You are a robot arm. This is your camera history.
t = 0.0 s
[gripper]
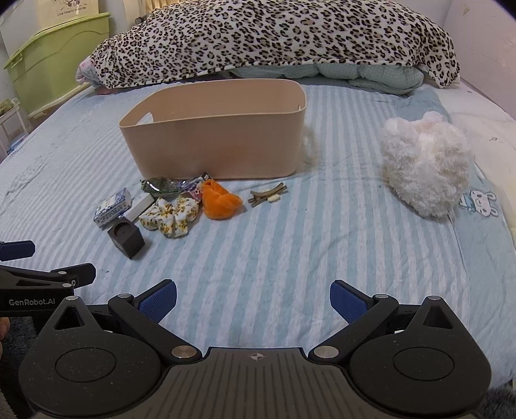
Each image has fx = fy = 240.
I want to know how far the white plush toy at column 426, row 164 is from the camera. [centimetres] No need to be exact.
Approx. 27cm

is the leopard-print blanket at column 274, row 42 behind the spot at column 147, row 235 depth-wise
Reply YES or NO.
YES

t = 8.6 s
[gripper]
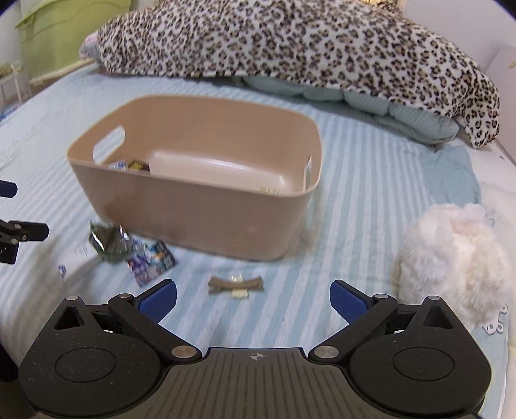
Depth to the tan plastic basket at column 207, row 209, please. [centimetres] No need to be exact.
Approx. 22cm

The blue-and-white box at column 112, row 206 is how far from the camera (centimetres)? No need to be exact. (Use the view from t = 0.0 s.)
Approx. 31cm

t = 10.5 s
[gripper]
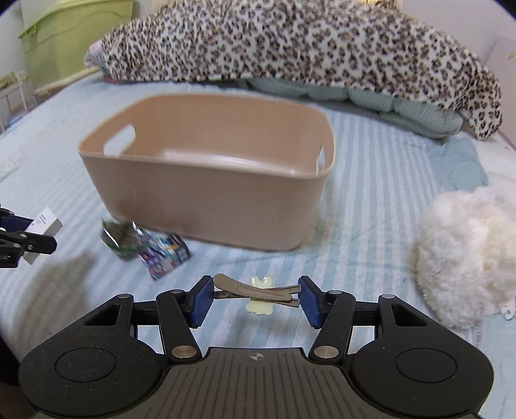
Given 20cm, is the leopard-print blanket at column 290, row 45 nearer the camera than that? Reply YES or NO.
NO

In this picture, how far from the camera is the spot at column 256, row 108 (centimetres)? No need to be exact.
Approx. 34cm

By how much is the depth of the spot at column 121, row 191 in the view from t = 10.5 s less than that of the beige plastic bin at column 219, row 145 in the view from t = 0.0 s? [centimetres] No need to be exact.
9cm

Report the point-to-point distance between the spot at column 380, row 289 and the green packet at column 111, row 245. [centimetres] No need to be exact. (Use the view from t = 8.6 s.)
Approx. 34cm

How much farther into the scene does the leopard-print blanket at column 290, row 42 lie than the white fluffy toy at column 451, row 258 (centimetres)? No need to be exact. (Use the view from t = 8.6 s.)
Approx. 30cm

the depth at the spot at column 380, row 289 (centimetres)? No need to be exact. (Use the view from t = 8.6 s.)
Approx. 27cm

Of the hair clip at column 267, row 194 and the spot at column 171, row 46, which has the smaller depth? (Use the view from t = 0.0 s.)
The hair clip at column 267, row 194

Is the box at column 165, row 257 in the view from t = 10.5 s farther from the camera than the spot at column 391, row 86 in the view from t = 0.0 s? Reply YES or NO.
NO

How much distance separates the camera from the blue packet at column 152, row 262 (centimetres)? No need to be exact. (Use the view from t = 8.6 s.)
Approx. 24cm

